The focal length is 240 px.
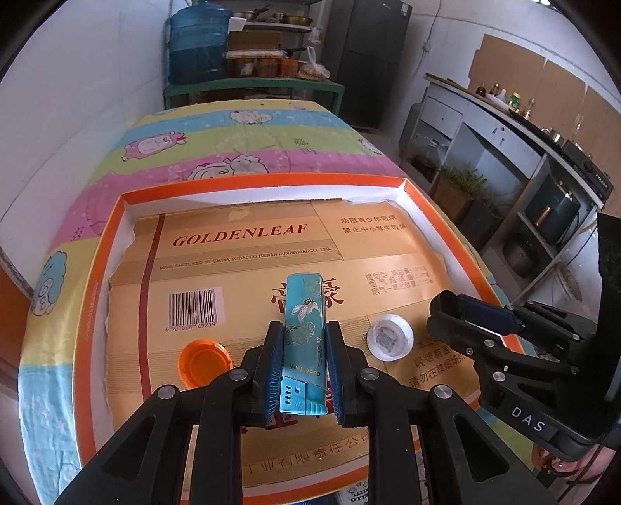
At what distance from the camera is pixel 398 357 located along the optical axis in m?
0.134

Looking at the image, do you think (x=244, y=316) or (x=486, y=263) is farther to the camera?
(x=486, y=263)

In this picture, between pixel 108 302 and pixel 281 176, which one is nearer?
pixel 108 302

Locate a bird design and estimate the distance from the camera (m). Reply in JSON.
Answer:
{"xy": [305, 330], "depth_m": 0.120}

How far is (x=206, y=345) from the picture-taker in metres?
0.118

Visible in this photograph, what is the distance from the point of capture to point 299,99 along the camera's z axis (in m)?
1.749

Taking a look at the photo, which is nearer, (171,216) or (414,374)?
(414,374)

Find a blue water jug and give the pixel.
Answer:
[198,42]

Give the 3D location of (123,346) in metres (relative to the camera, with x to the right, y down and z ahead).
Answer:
(-0.115, 0.051, 0.112)

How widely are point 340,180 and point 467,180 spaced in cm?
128.6

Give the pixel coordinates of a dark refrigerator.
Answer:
(367, 58)

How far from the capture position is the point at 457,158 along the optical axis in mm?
1106

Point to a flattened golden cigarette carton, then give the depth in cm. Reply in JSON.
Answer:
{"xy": [241, 272], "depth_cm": 16.4}

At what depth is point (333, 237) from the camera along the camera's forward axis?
20.4 centimetres

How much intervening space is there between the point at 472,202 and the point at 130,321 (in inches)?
54.97

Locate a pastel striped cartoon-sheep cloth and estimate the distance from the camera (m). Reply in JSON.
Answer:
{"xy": [248, 131], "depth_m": 0.351}

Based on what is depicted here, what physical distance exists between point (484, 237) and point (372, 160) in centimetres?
105.7

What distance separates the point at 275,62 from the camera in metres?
0.787

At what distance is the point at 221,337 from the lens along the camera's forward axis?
0.132 metres

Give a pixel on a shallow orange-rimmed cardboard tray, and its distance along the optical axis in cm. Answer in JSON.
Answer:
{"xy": [417, 194], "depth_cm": 23.4}

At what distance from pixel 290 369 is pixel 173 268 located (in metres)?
0.112

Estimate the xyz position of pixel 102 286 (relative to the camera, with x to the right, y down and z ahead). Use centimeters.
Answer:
(-14.2, 1.4, 12.3)

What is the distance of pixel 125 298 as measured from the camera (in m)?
0.130
